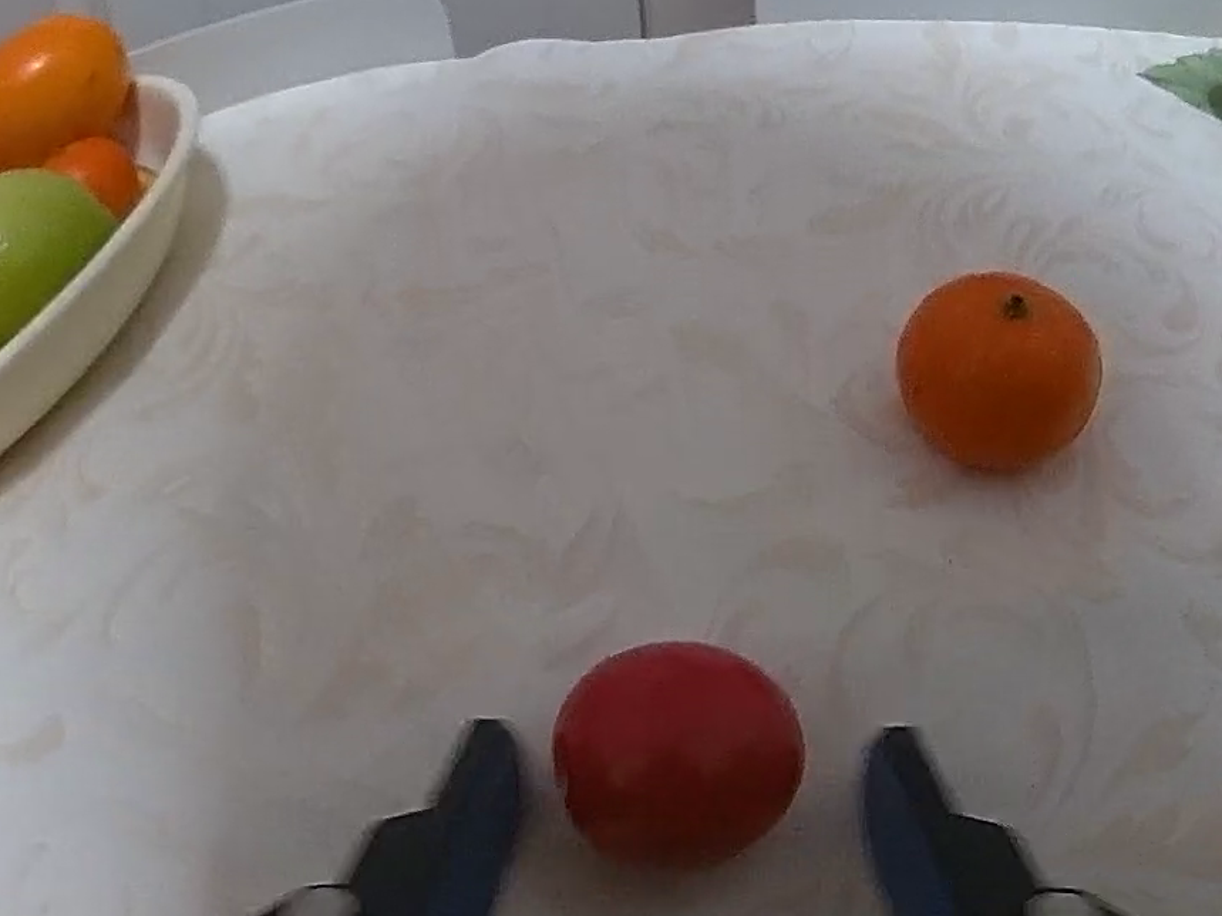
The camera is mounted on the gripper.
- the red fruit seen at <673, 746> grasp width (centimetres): 3.1
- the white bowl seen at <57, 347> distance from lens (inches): 6.0
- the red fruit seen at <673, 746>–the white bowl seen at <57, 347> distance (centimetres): 16.2
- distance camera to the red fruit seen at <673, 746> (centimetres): 10.1
